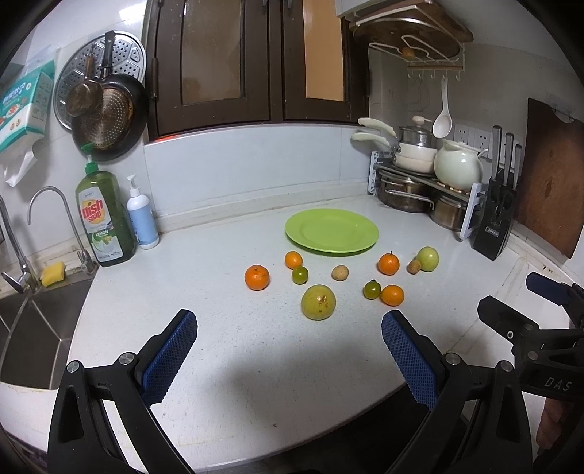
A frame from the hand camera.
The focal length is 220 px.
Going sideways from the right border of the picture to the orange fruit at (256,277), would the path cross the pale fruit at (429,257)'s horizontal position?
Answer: yes
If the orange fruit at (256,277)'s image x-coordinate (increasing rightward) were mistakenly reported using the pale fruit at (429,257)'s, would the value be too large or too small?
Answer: too large
